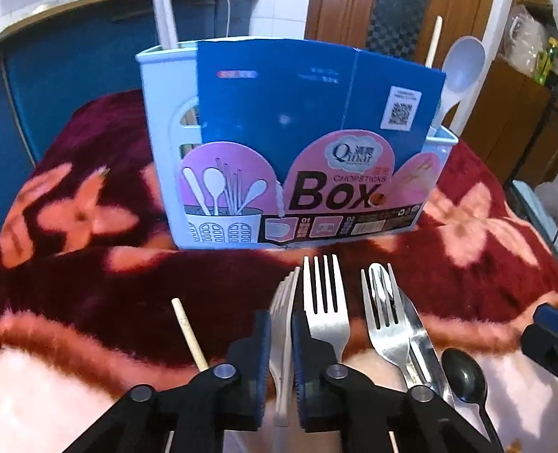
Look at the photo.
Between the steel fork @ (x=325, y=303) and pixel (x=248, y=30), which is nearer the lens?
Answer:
the steel fork @ (x=325, y=303)
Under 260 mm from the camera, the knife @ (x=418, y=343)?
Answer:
yes
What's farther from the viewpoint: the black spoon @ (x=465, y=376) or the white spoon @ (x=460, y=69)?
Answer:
the white spoon
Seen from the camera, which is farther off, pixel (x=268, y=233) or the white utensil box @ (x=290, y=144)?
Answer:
pixel (x=268, y=233)
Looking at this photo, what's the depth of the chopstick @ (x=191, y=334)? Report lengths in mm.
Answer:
120 mm
